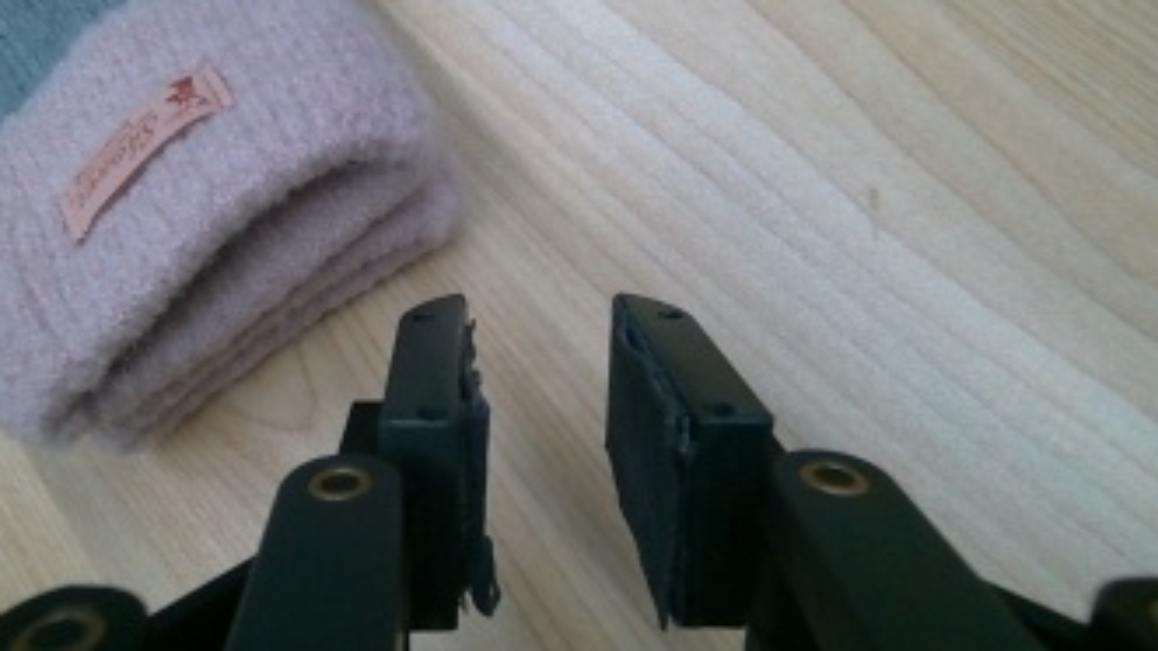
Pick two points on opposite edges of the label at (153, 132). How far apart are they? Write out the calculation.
Actual span ≈ 3.2 cm
Endpoints: (63, 217), (217, 74)
Apparent span = √((217 - 63)² + (217 - 74)²) = 210 px
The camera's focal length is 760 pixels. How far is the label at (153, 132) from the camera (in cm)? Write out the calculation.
Distance from the camera = focal length · actual span / apparent span = 760 · 3.2 / 210 = 11.6 cm
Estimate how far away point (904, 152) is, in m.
0.138
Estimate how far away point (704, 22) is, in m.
0.148
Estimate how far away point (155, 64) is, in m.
0.118
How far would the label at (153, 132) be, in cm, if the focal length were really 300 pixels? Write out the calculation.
Distance from the camera = focal length · actual span / apparent span = 300 · 3.2 / 210 = 4.6 cm
